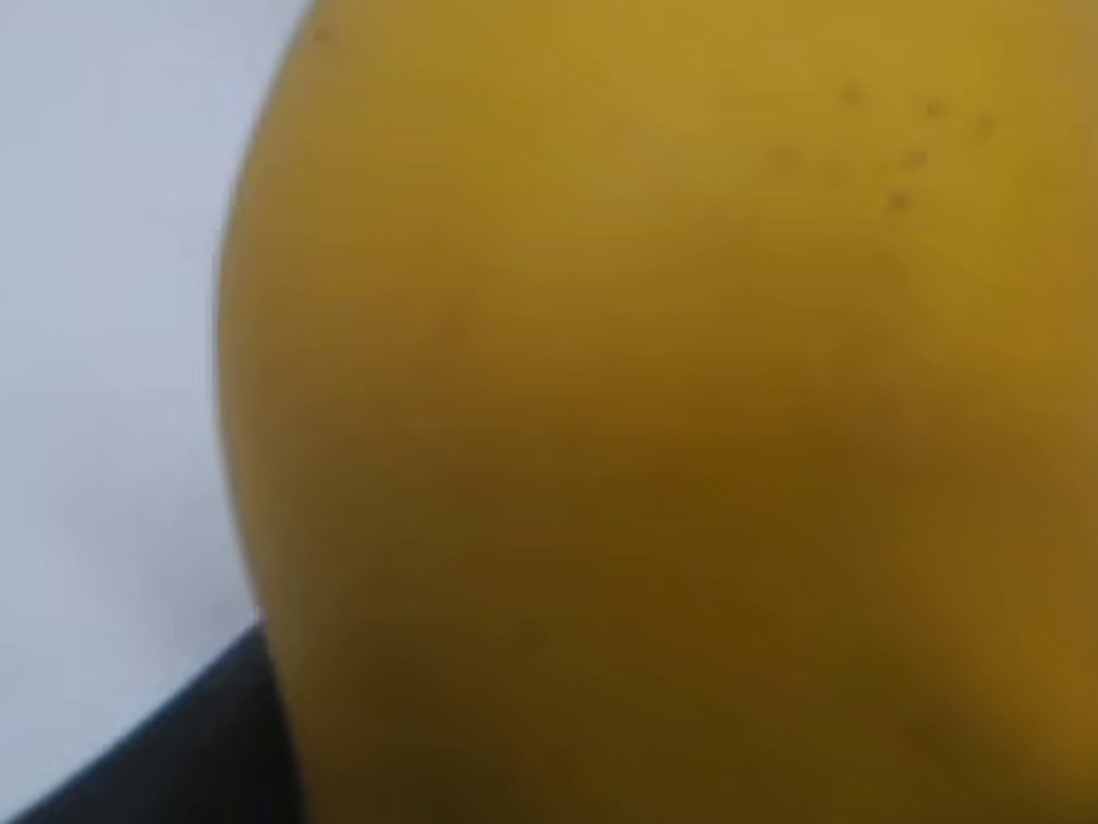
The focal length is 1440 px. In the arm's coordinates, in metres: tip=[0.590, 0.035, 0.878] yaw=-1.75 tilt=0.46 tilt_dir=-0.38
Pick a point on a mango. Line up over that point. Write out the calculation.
Mango: pixel (705, 428)
Going straight down, the gripper lands at: (725, 744)
Gap right in the image ~ -0.007 m
Gap up in the image ~ 0.026 m
Image right, in the arm's axes = (cos(yaw), sin(yaw)) = (cos(-1.75), sin(-1.75)) = (-0.178, -0.984)
Image up, in the arm's axes = (-sin(yaw), cos(yaw)) = (0.984, -0.178)
Move = gap right * image right + gap up * image up = -0.007 * (-0.178, -0.984) + 0.026 * (0.984, -0.178) = (0.027, 0.002) m
Target = tip + move = (0.590, 0.035) + (0.027, 0.002) = (0.617, 0.037) m
Distance to move = sqrt(0.027**2 + 0.002**2) = 0.027 m
Lined up before the move (within 0.02 m)? 0.027 >= 0.02, so no
